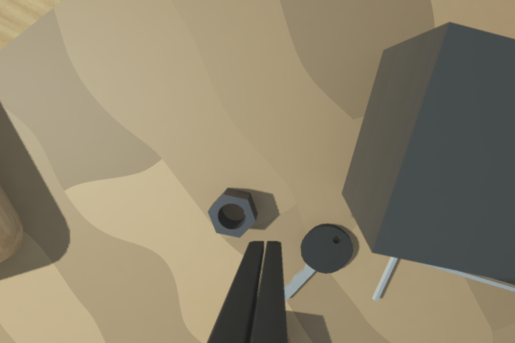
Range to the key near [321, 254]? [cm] 15.2 centimeters
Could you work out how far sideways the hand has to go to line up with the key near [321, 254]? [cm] right by 2.4 centimeters
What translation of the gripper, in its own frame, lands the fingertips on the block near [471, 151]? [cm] right by 5.9 centimeters, up by 3.9 centimeters, back by 1.3 centimeters
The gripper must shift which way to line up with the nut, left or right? left
